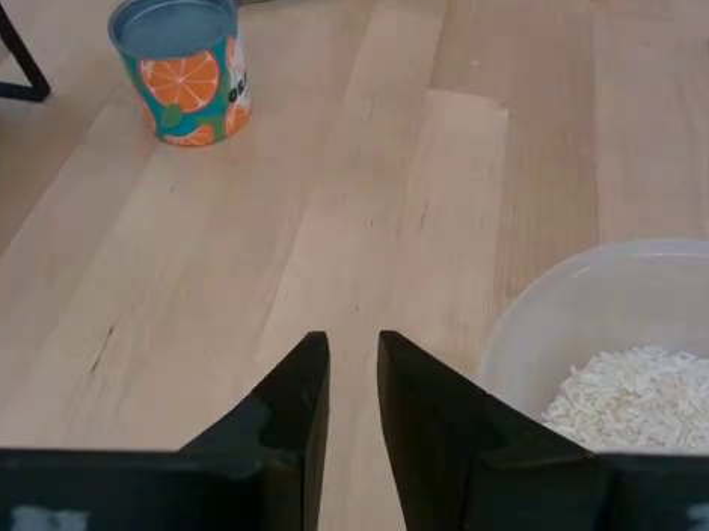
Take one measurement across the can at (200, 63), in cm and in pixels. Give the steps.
True span ≈ 5.7 cm
Endpoints: (129, 74), (242, 57)
Span in the image = sqrt((242 - 129)^2 + (74 - 57)^2) = 114 px
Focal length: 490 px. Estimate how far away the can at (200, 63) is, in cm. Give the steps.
Depth = focal length * true span / span in the image = 490 * 5.7 / 114 = 24.5 cm
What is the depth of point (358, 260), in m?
0.230
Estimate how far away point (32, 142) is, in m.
0.281
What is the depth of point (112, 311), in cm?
22.1
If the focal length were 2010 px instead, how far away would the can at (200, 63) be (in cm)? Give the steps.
Depth = focal length * true span / span in the image = 2010 * 5.7 / 114 = 100.5 cm
